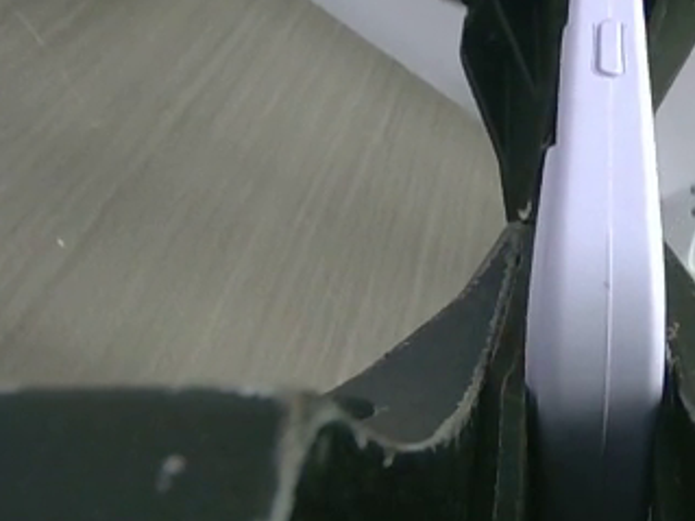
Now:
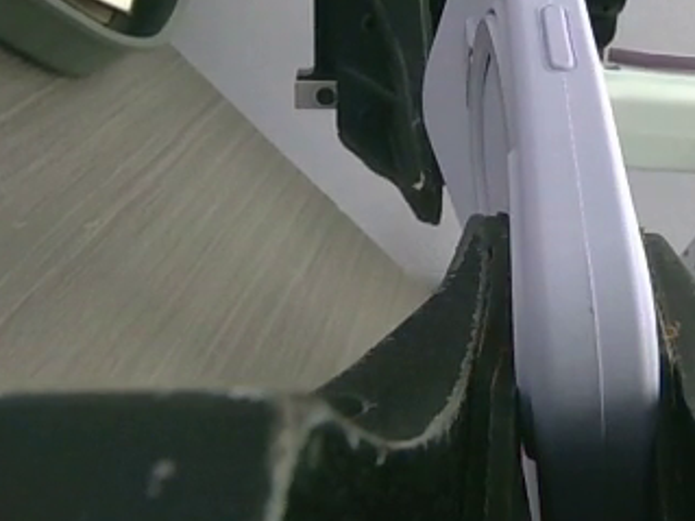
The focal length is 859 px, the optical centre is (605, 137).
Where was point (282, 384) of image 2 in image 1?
[374, 241]
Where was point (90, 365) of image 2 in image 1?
[186, 243]
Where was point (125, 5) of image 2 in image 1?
out of view
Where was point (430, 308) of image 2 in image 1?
on the gripper
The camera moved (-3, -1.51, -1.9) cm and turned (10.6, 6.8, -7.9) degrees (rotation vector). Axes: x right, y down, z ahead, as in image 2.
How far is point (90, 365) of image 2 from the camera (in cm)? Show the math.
Same point in image 1: (186, 243)
Lens distortion: too large to triangulate
Depth ≈ 48.2 cm
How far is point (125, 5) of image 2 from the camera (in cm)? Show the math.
Same point in image 1: out of view, so can't triangulate
Depth ≈ 61.2 cm
